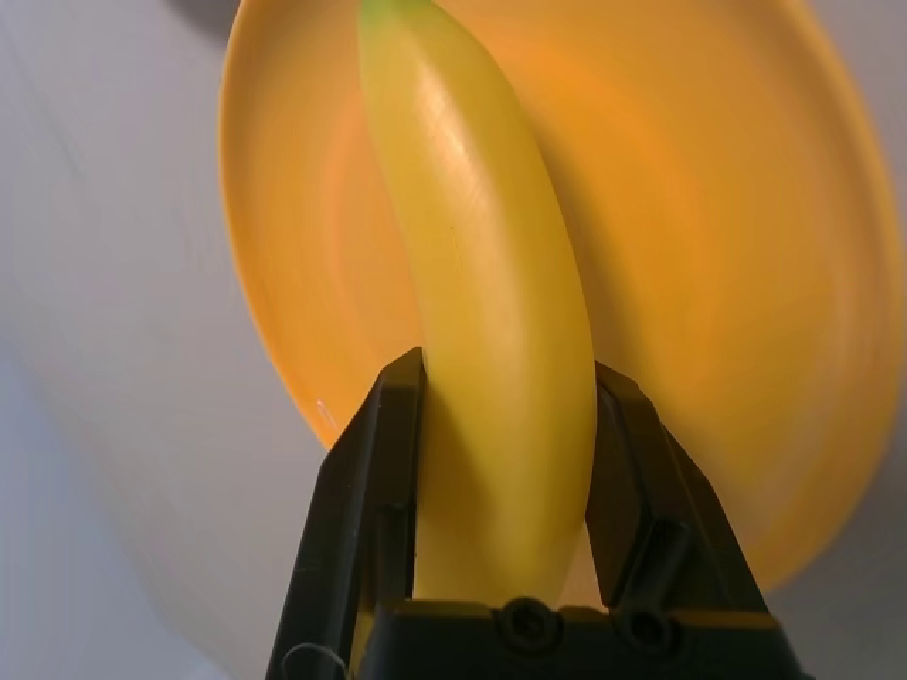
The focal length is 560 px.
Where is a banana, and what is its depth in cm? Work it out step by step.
Location: (482, 298)
Edge pixels: (417, 306), (581, 288)
Span in pixels = √((581 − 417)² + (306 − 288)²) = 165 px
Actual span ≈ 2.9 cm
Depth = focal length × actual span ÷ span in pixels = 560 × 2.9 ÷ 165 = 9.8 cm
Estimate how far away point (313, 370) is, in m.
0.207
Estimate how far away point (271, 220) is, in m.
0.187
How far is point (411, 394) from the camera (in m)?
0.101
